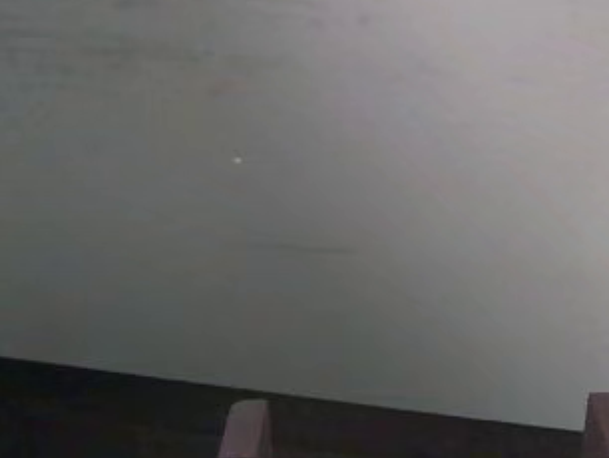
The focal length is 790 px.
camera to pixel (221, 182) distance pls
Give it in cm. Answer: 78.9 cm.
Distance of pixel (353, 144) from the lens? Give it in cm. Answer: 72.9 cm.
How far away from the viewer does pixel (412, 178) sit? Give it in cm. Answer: 72.4 cm.
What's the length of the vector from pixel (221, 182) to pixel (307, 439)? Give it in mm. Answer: 388 mm.
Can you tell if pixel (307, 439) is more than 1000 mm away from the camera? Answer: No.
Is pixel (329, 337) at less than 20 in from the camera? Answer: No.
